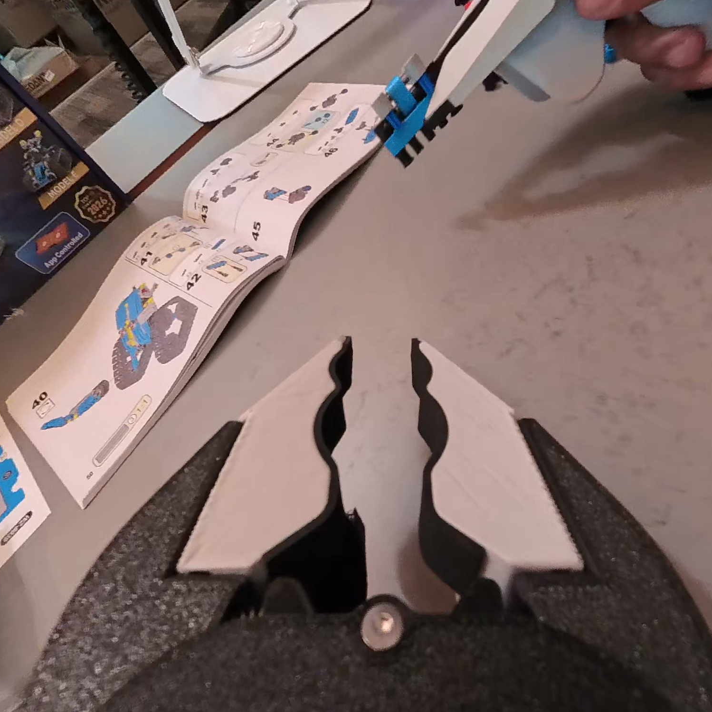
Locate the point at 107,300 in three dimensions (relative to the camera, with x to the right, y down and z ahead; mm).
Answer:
(-177, -38, 296)

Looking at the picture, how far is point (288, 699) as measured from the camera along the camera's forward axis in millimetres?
43

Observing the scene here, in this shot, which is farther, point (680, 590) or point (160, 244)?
point (160, 244)

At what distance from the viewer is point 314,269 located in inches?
9.90

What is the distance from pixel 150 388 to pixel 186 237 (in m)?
0.117

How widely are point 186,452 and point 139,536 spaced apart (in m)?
0.157

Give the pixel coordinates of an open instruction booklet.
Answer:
(208, 278)

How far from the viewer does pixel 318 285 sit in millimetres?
244

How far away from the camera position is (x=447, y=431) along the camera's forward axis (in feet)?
0.293

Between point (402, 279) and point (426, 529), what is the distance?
6.56 inches

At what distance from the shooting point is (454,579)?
0.071m

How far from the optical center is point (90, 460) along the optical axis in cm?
23.3

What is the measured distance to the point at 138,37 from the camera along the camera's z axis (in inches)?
119.37

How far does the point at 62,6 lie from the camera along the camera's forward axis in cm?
293.9

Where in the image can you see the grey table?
(574, 317)

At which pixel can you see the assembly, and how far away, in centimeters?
(403, 112), 19.0 centimeters

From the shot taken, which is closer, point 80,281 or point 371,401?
point 371,401

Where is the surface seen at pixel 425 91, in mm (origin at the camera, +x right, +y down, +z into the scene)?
(34, -124, 186)

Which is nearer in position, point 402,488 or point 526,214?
point 402,488

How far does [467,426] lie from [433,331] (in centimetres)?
11.2

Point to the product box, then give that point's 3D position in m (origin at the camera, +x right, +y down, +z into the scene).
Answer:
[6, 145], at (-0.247, -0.149, 0.306)
